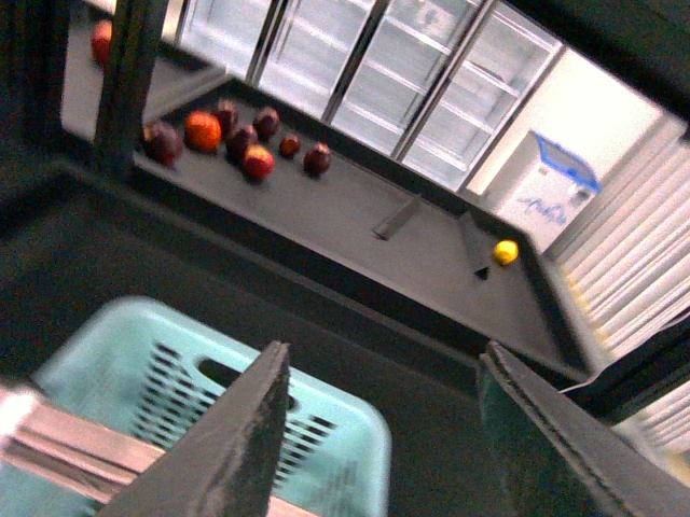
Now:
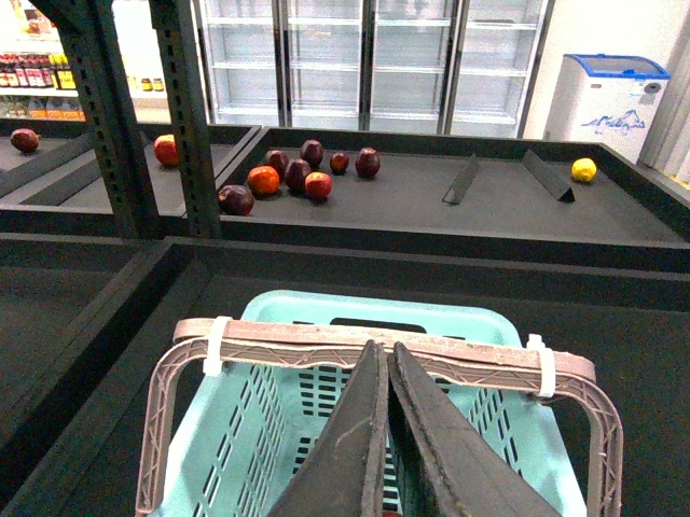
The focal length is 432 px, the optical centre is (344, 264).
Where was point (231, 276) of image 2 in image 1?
[118, 231]
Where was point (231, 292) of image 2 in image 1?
[110, 251]
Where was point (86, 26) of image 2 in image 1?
out of view
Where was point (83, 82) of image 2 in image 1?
out of view
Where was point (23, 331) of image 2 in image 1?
out of view
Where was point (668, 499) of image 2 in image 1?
out of view
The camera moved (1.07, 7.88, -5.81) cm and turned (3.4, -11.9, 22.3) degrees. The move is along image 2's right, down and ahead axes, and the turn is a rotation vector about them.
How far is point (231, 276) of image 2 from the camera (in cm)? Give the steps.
Same point in image 1: (118, 231)
Lens distortion: small
Corrected for the turn = (118, 231) rotated by (-3.4, 11.9, -22.3) degrees = (229, 323)
Shift in y = 323 - 276 = 47 px
Pixels from centre = 323 - 264 = 59 px
Depth = (focal length * move down - pixels from centre * move ahead) / shift = (432 * 7.88 - 59 * (-5.81)) / 47 = (3404.16 - (-342.79)) / 47 = 3746.95 / 47 = 79.7 cm
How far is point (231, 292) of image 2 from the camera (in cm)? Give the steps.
Same point in image 1: (110, 251)
Lens distortion: small
Corrected for the turn = (110, 251) rotated by (-3.4, 11.9, -22.3) degrees = (229, 343)
Shift in y = 343 - 292 = 51 px
Pixels from centre = 343 - 264 = 79 px
Depth = (focal length * move down - pixels from centre * move ahead) / shift = (432 * 7.88 - 79 * (-5.81)) / 51 = (3404.16 - (-458.99)) / 51 = 3863.15 / 51 = 75.7 cm
